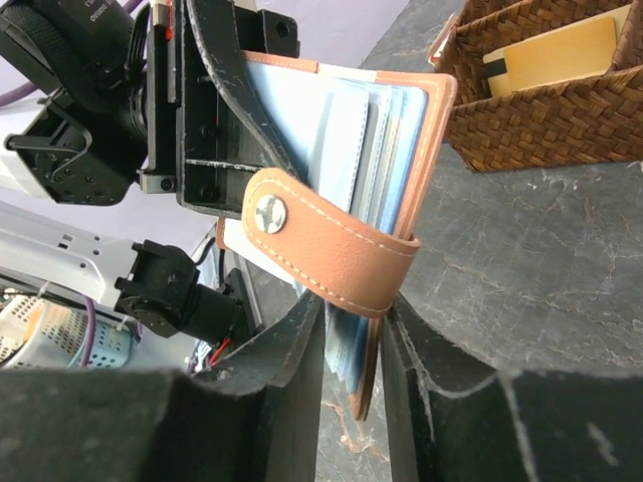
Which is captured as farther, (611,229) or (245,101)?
(611,229)

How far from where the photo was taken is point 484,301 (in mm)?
302

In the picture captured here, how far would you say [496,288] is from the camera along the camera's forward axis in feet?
0.98

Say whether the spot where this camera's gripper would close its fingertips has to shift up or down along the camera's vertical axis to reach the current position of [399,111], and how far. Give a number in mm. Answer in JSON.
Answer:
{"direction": "up", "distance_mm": 50}

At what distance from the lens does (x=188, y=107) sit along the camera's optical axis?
204 mm

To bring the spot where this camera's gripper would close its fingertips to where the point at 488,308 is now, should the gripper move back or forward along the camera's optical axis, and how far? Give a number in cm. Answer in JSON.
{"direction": "forward", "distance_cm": 14.7}

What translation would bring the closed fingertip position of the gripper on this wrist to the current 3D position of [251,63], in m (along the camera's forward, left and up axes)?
(0.000, 0.034, 0.077)

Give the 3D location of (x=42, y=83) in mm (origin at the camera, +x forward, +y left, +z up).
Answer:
(278, 169, 96)

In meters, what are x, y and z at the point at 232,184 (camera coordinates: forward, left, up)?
(0.211, 0.042, 0.027)

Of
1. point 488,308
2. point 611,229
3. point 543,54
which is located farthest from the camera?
point 543,54

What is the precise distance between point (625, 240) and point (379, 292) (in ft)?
0.70

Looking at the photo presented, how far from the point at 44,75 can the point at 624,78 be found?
326mm

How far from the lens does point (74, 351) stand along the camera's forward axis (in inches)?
31.21

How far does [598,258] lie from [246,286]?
447 mm

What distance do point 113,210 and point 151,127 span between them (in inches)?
24.33

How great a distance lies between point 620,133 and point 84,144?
1.123 ft

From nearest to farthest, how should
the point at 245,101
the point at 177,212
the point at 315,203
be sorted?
the point at 315,203
the point at 245,101
the point at 177,212

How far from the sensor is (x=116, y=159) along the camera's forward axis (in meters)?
0.31

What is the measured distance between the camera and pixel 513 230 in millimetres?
311

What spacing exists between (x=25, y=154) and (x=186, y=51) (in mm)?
187

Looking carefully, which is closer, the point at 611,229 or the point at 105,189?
the point at 611,229

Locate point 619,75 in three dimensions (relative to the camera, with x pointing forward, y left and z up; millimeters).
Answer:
(212, -154, 86)

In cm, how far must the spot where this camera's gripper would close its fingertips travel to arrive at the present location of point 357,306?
3.6

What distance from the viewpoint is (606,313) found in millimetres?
235

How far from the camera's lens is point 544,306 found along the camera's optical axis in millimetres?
266

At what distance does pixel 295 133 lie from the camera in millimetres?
137

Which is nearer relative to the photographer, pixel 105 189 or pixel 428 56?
pixel 105 189
